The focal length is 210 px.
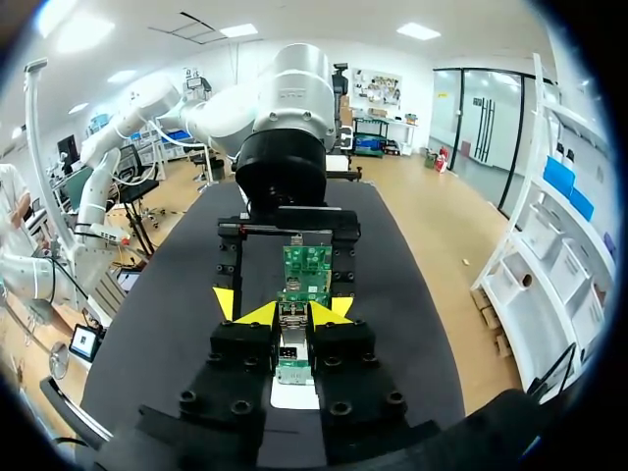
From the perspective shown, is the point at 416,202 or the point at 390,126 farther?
the point at 390,126

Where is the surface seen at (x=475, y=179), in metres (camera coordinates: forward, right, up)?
(2.803, 3.279, 0.945)

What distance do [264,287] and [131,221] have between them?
1.650 m

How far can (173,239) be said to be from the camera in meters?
0.520

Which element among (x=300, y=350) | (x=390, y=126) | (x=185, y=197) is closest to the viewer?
(x=300, y=350)

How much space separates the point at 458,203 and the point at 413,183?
0.741 m

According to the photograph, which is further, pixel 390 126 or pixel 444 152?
pixel 390 126

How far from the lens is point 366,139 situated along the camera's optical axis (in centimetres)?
343.9

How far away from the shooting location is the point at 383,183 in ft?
8.407

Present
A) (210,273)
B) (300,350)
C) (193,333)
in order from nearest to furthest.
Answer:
(300,350) < (193,333) < (210,273)

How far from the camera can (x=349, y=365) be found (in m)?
0.065

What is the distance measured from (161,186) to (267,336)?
12.010 feet

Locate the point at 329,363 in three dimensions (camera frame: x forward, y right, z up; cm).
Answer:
(6.7, 1.1, -5.1)

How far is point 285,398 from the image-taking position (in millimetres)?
214

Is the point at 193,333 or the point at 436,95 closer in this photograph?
the point at 193,333

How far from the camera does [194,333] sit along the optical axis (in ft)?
0.991

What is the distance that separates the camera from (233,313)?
0.564 feet

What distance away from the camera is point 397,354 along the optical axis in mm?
265

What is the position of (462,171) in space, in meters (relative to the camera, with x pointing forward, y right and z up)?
(3.178, 3.297, 1.186)

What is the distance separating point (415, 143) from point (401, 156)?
1.894ft

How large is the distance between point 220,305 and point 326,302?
243mm

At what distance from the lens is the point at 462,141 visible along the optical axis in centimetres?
305.4

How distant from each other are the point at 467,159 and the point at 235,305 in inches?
187.14
